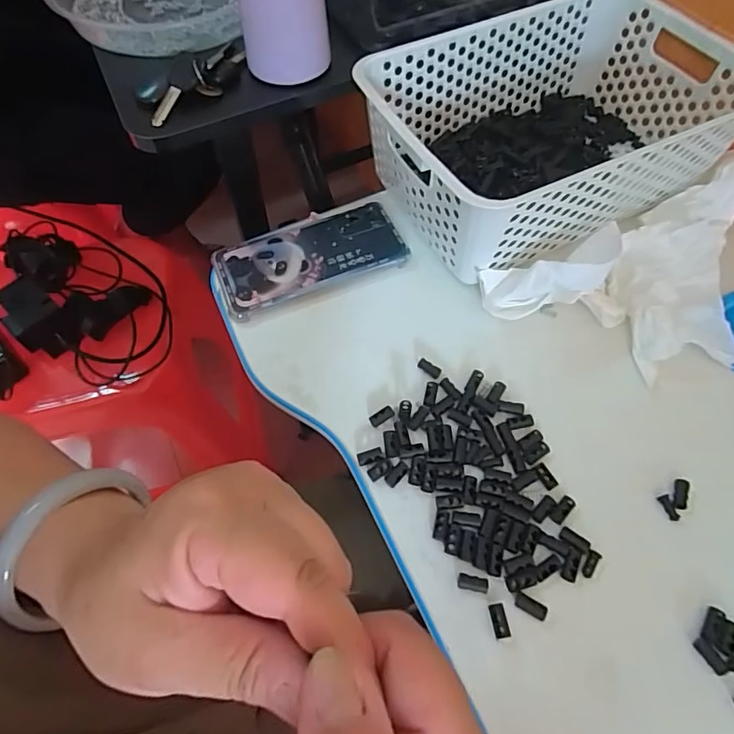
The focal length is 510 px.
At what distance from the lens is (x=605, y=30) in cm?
51.5

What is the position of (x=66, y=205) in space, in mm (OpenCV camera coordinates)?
(-483, -263, 793)

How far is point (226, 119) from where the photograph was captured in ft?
1.383

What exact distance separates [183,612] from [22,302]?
1.857 feet

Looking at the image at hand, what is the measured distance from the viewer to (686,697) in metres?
0.314

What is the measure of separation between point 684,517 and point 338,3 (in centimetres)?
52.8

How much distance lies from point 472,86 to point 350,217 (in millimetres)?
195

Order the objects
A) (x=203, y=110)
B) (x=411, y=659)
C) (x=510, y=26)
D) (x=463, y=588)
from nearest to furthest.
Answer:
(x=411, y=659), (x=463, y=588), (x=203, y=110), (x=510, y=26)

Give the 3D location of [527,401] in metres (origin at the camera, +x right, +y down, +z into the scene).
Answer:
(0.120, 0.023, 0.393)

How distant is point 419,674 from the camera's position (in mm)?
163

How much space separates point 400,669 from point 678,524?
277 mm

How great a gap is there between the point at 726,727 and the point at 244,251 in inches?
17.84

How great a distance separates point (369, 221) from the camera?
47.0 cm

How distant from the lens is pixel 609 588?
34.0 centimetres

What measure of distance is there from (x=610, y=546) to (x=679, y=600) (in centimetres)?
4.6

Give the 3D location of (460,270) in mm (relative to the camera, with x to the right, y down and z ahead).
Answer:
(80, -86, 437)

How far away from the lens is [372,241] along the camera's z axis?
460 millimetres

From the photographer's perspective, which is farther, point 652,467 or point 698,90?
point 698,90

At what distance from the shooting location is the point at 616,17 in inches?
19.70

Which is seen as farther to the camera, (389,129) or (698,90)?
(698,90)

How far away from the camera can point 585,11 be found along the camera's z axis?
49.9 centimetres

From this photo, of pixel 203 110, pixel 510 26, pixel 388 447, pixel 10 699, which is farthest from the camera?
pixel 510 26
